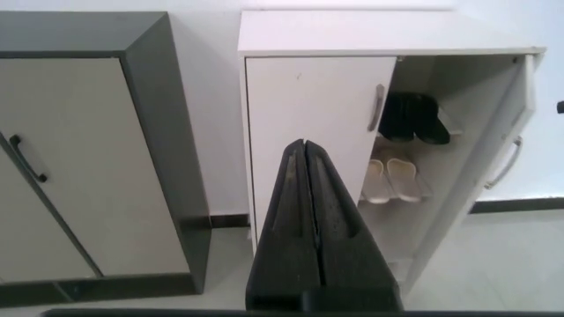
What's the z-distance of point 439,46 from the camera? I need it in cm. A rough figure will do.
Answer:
41 centimetres or so.
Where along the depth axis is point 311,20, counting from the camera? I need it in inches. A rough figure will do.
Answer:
Point 311,20 sits about 20 inches away.
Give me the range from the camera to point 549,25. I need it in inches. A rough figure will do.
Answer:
Depth: 24 inches.
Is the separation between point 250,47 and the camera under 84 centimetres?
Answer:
Yes
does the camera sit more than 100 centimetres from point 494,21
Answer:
No
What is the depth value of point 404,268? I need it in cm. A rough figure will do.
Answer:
The depth is 77 centimetres.
